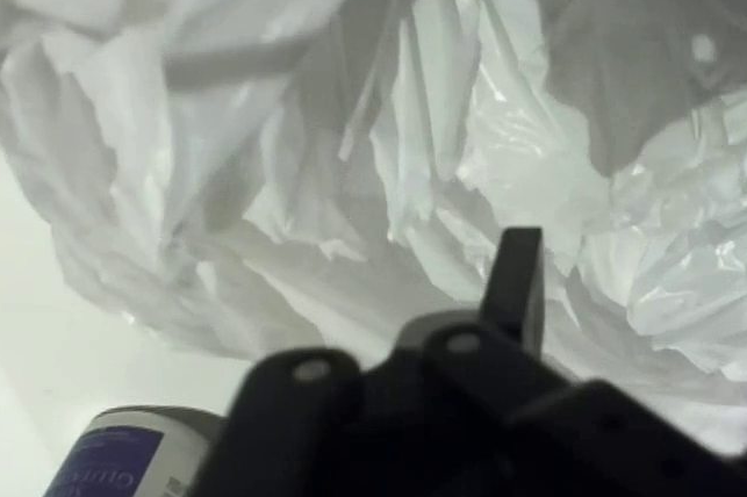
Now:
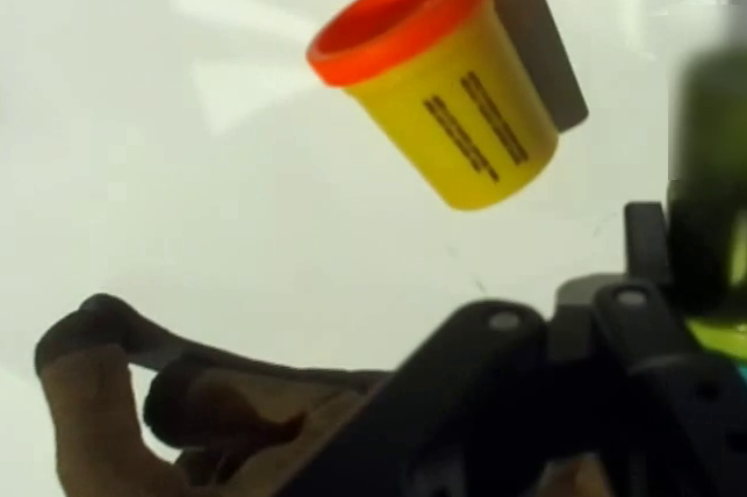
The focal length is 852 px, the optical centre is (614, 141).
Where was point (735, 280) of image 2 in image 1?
moved
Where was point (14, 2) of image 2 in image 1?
out of view
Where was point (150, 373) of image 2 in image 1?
out of view
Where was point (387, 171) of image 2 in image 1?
out of view
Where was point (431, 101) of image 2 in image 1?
out of view
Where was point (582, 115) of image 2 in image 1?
out of view
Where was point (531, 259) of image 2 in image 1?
out of view
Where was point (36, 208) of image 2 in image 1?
out of view
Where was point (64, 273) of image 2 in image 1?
out of view
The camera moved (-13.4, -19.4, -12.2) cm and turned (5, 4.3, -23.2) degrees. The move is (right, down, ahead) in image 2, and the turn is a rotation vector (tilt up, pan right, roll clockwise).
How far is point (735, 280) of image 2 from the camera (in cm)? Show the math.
Match in image 1: it moved, so can't triangulate
Depth by eye ≈ 15.7 cm
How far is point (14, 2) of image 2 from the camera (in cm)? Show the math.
Match in image 1: out of view, so can't triangulate
Depth by eye ≈ 26.2 cm
